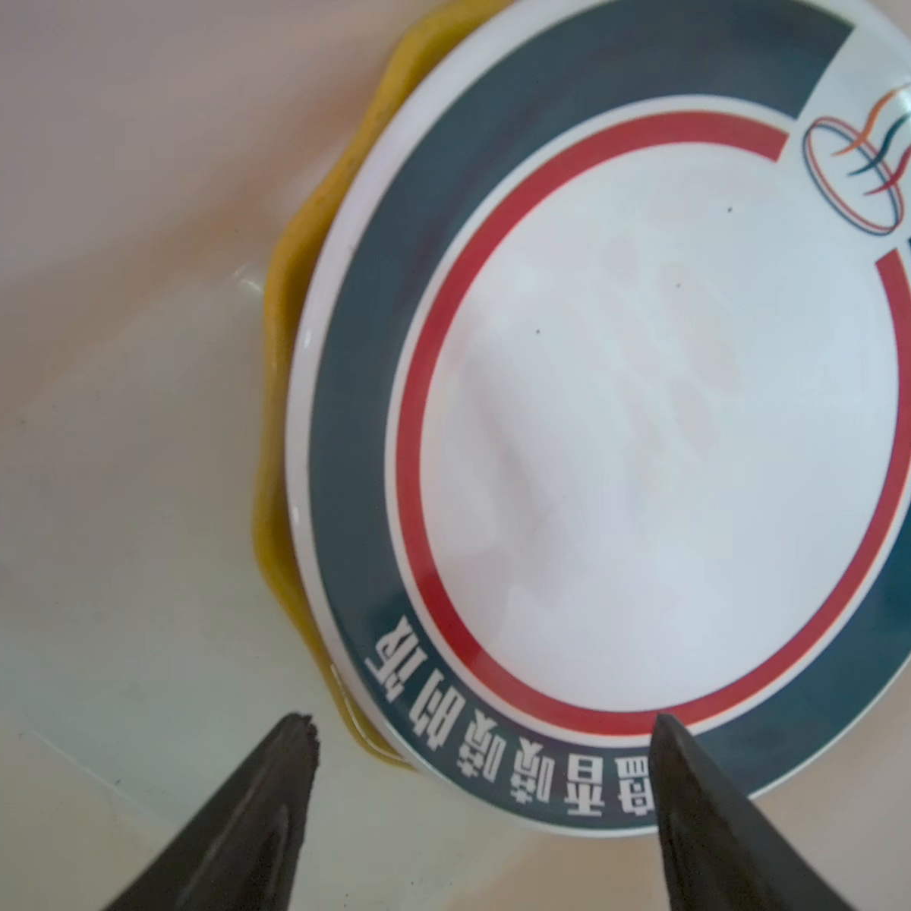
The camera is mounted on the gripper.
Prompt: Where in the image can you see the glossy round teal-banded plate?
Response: (651, 441)

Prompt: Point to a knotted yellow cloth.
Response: Not in frame.

